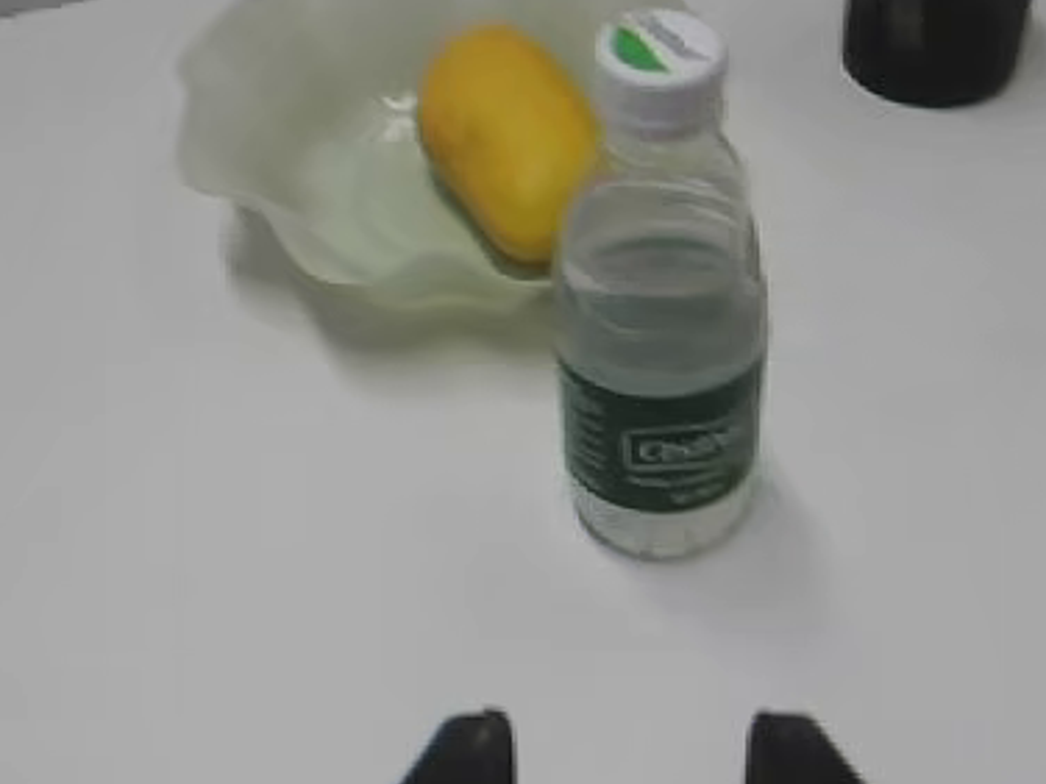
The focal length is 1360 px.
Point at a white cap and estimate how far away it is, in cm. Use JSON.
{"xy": [660, 59], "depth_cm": 31.9}
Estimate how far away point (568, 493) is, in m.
0.451
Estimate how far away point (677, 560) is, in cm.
43.3
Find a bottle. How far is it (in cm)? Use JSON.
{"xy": [660, 273], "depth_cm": 35.0}
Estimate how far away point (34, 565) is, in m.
0.433
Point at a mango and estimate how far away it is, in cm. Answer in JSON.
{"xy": [513, 134], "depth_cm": 49.9}
